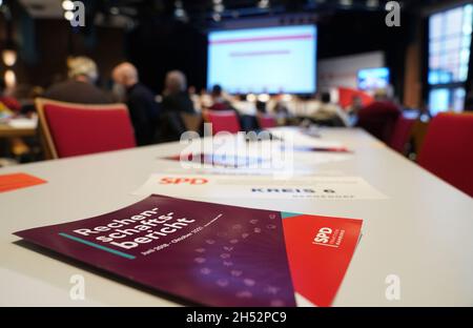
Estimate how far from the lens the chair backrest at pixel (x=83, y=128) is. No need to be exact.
2.2 meters
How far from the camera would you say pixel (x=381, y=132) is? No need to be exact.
4.5 meters
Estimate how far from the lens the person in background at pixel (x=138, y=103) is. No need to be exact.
4.6 meters
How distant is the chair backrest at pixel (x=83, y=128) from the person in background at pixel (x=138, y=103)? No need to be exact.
2.4 meters
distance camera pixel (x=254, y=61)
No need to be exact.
6.2 meters
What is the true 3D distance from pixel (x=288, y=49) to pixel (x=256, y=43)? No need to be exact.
0.4 meters
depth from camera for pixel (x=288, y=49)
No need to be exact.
6.0 meters
